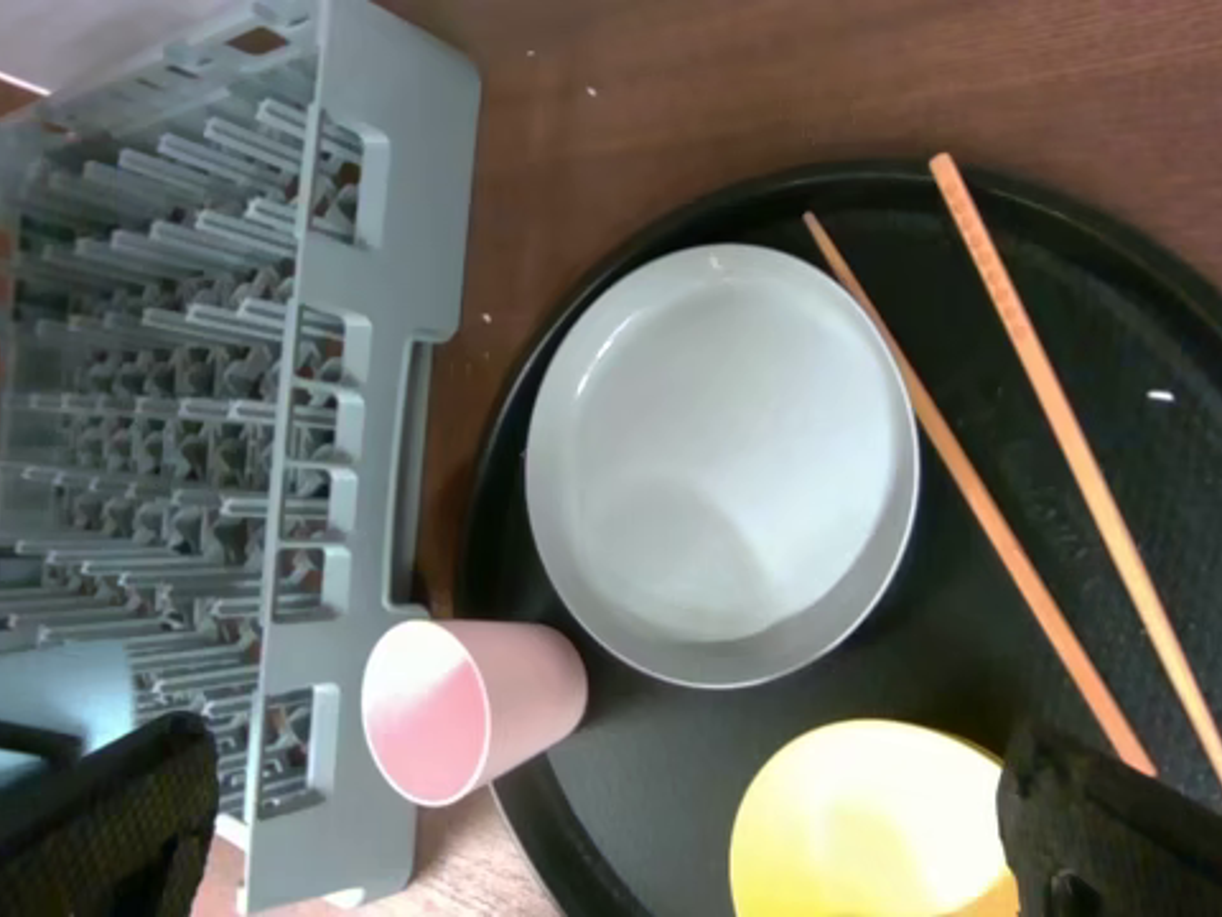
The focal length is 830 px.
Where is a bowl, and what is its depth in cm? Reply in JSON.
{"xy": [721, 436], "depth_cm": 36.6}
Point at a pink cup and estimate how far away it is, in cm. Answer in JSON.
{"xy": [472, 663], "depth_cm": 33.5}
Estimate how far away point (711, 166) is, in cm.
38.5
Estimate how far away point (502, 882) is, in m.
0.431
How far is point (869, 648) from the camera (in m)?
0.325
